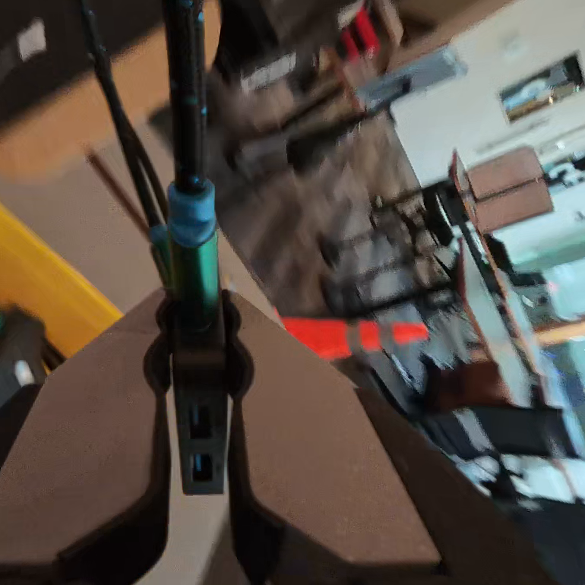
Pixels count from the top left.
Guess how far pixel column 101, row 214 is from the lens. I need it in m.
0.582 meters
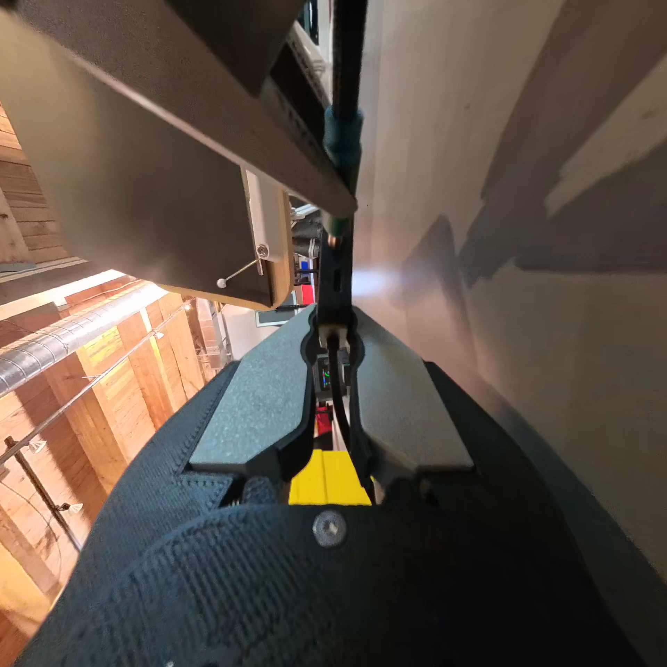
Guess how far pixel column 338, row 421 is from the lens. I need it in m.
0.126 meters
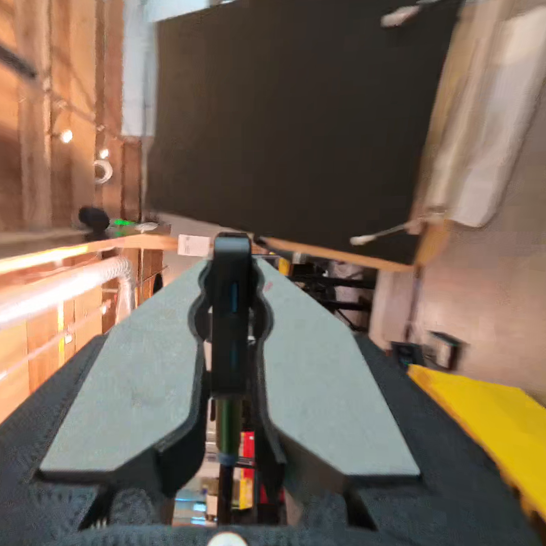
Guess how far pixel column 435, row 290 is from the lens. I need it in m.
0.582 meters
